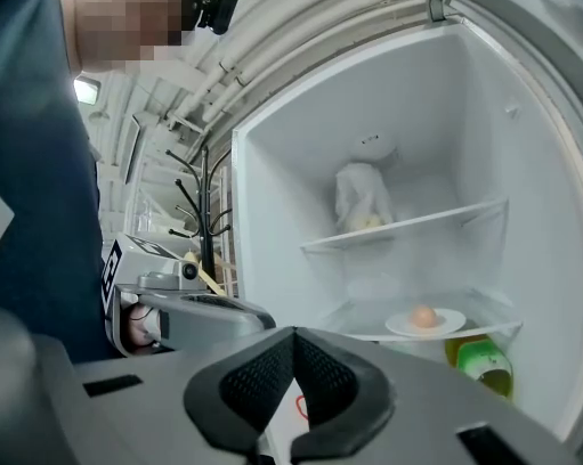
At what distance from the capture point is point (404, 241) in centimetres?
48.1

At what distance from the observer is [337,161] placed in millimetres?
416

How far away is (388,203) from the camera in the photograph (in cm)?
39.8

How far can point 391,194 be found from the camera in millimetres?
510

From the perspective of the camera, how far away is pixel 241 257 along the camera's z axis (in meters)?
0.277

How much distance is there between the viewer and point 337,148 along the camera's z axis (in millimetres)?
374

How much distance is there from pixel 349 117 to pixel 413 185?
338 millimetres

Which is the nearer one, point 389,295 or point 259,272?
point 259,272

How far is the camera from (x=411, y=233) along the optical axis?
0.470m

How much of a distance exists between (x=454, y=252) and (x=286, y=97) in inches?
22.85

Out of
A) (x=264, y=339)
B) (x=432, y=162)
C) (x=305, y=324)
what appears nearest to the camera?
(x=264, y=339)

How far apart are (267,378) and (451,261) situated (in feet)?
1.904

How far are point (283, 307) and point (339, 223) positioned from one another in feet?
0.995

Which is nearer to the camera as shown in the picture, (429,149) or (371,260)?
(429,149)

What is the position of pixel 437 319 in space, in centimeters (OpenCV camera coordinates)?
(27.3, 15.9, 23.5)

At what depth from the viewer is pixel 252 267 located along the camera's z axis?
0.900 feet

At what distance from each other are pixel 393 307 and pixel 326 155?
48.6 centimetres

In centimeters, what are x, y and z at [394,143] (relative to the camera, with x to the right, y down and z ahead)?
(23.6, -21.5, 34.5)

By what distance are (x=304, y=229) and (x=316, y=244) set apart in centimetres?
6.7

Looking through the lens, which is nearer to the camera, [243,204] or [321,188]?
[243,204]

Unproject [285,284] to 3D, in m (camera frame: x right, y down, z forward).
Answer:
(-0.012, 0.101, 0.326)

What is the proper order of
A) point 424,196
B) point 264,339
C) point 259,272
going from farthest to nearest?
1. point 424,196
2. point 259,272
3. point 264,339

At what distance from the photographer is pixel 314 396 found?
74mm
